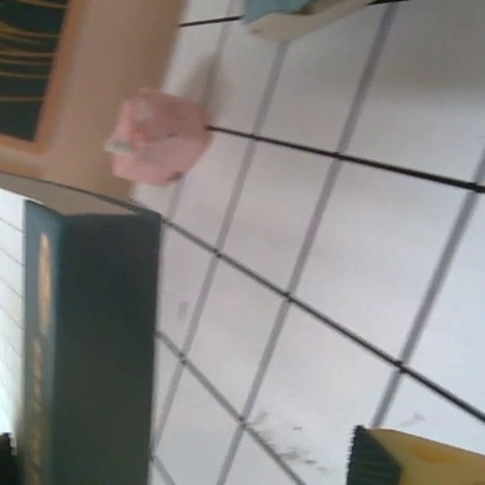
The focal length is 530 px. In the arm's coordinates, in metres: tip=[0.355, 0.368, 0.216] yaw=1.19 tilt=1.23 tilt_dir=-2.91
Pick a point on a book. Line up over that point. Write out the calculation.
Book: at (85, 394)
Spot straight below the gripper: (183, 460)
Offset right in the picture ≈ 0.018 m, ignoring height (the point only appears left of the landing spot because of the viewpoint)
Offset up in the picture ≈ 0.006 m
Picture right, in the arm's axes = (cos(yaw), sin(yaw)) = (cos(1.19), sin(1.19)) = (0.372, 0.928)
Picture up, in the arm's axes = (-sin(yaw), cos(yaw)) = (-0.928, 0.372)
Move = offset right * picture right + offset up * picture up = 0.018 * (0.372, 0.928) + 0.006 * (-0.928, 0.372) = (0.001, 0.019) m
New position = tip + move = (0.355, 0.368) + (0.001, 0.019) = (0.356, 0.387) m
Length of the move = sqrt(0.001^2 + 0.019^2) = 0.019 m
Lined up before the move (within 0.02 m)? 0.019 < 0.02, so yes
